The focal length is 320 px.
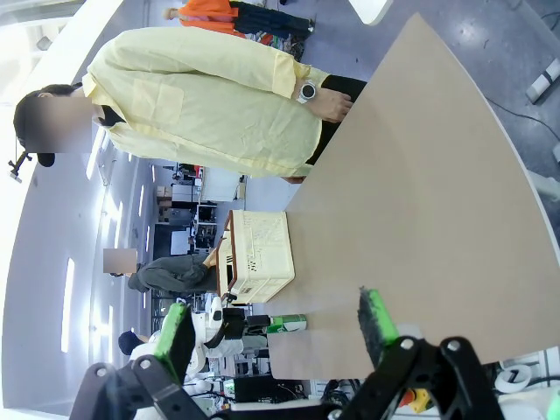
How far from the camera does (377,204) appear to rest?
619 millimetres

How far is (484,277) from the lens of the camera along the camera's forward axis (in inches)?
14.11

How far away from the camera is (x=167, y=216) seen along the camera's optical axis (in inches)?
200.00

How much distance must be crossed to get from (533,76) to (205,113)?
1092mm

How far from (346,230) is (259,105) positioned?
1.329 ft

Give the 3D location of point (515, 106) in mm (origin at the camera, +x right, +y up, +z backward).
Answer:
(846, 400, -845)

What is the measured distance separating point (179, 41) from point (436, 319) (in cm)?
80.6

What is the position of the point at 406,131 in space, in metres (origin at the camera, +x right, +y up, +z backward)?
(0.238, 0.160, -0.533)

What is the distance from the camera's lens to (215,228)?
5.145 m

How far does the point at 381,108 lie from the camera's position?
0.611 meters

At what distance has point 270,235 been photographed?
38.99 inches

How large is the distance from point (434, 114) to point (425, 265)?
249mm

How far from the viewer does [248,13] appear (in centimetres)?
238.3

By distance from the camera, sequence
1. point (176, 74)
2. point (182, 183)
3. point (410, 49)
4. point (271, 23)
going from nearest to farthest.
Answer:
point (410, 49) → point (176, 74) → point (271, 23) → point (182, 183)

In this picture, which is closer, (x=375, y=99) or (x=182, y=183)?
(x=375, y=99)

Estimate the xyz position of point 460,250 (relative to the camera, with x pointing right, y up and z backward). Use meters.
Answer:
(0.266, -0.044, -0.405)

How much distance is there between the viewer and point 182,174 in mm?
5052

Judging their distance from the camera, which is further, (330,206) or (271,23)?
(271,23)

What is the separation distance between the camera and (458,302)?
399mm

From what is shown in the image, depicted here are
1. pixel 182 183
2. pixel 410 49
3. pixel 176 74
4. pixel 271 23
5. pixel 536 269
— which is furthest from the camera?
pixel 182 183

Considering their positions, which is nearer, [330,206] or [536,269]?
[536,269]

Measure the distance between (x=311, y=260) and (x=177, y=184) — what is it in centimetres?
453.6

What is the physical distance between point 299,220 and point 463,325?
69.3 centimetres
